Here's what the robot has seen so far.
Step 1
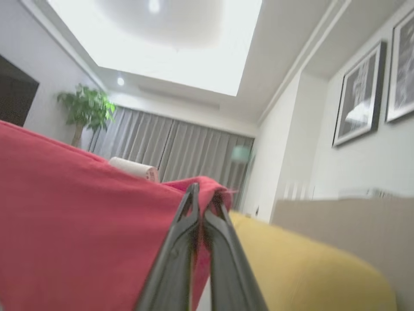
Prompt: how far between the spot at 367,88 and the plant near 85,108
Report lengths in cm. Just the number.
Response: 339

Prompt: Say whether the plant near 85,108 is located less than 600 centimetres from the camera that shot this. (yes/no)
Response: Yes.

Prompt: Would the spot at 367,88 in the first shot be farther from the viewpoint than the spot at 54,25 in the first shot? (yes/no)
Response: No.

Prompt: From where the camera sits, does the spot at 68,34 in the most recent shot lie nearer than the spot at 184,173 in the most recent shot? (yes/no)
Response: Yes.

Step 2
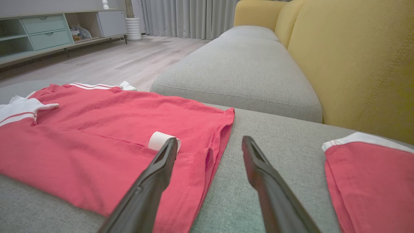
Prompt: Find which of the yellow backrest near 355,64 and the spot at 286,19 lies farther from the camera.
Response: spot at 286,19

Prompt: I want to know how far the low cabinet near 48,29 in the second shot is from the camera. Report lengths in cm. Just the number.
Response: 155

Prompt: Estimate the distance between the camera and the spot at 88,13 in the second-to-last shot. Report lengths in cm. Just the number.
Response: 260

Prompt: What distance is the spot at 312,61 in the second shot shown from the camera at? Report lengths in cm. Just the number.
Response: 66

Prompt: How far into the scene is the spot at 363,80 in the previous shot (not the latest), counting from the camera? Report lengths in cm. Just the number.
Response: 144

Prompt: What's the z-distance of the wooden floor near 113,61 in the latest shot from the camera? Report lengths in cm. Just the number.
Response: 185

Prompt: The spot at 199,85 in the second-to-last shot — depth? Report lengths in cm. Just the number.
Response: 330

